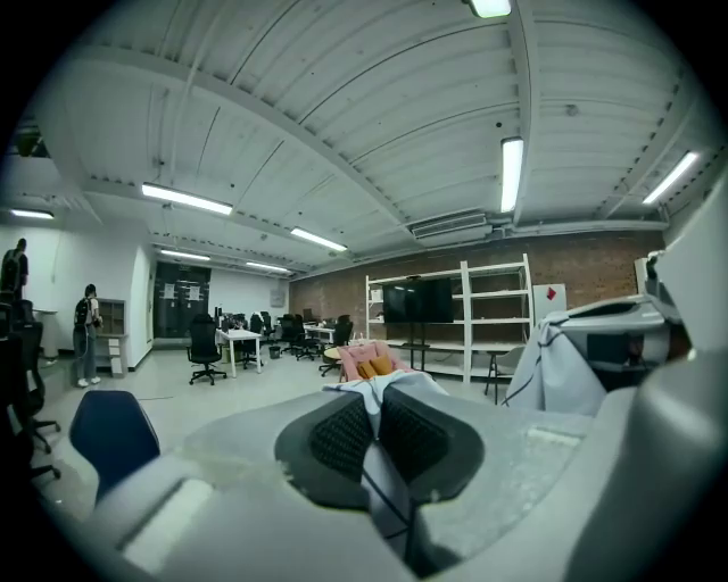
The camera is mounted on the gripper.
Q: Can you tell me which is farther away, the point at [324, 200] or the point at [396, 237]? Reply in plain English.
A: I'd go with the point at [396, 237].
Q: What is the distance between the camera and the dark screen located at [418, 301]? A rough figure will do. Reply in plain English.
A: Close to 2.8 m.
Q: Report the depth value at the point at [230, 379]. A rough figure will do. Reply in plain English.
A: It's roughly 2.3 m from the lens.
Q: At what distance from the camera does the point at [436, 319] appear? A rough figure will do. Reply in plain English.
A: About 2.6 m from the camera.
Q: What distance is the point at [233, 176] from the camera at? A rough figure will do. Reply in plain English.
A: It's roughly 1.5 m from the lens.
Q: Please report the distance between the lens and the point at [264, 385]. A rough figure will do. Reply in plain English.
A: Depth: 2.3 m.
